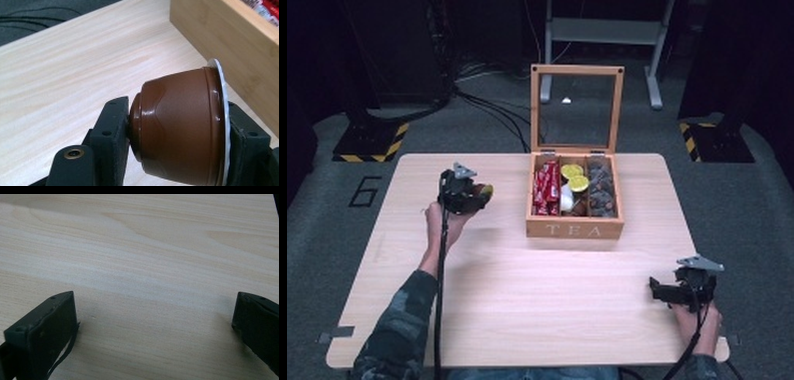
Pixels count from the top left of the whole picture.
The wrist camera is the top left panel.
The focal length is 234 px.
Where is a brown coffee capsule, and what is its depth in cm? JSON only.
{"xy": [179, 130], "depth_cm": 8.0}
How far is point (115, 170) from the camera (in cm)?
7.5
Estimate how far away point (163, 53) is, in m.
0.266
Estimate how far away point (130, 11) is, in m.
0.312
